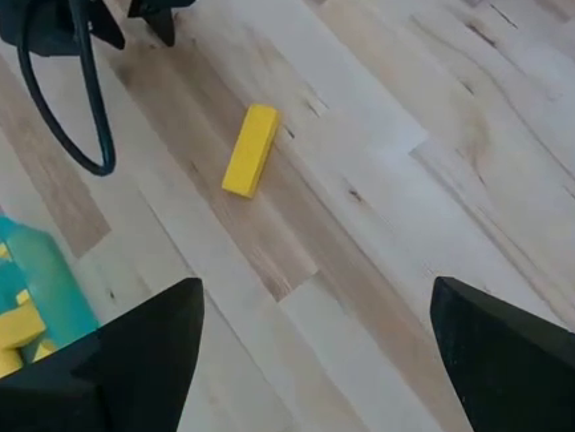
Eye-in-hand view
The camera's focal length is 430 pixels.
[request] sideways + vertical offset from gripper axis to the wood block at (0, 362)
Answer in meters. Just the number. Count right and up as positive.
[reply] [-0.261, -0.196]
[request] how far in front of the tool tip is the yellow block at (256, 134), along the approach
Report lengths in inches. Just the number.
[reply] 10.4
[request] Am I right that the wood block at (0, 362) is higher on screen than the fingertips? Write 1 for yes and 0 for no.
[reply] 0
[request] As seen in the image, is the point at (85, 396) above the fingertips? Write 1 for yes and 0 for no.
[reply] 0
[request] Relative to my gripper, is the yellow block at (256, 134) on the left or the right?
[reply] left
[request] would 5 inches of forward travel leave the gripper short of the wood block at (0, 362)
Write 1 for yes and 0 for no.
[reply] 1
